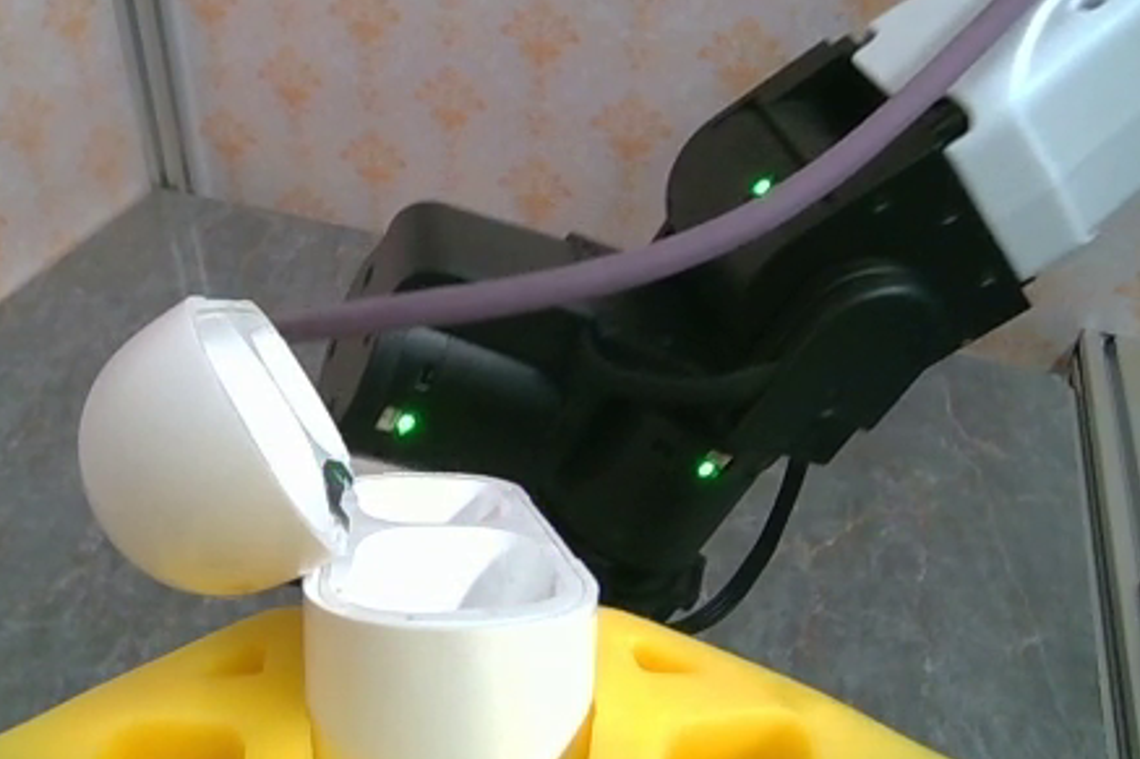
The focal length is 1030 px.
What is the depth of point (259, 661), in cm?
7.9
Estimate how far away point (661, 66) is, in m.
0.70
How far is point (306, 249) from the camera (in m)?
0.80
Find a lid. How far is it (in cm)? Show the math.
Location: (217, 468)
Opposite edges: (133, 339), (285, 579)
Size in the image = sqrt((285 - 133)**2 + (579 - 339)**2) = 284 px
Actual size ~ 1.9 cm
Depth = focal length * actual size / size in the image = 1030 * 1.9 / 284 = 6.9 cm
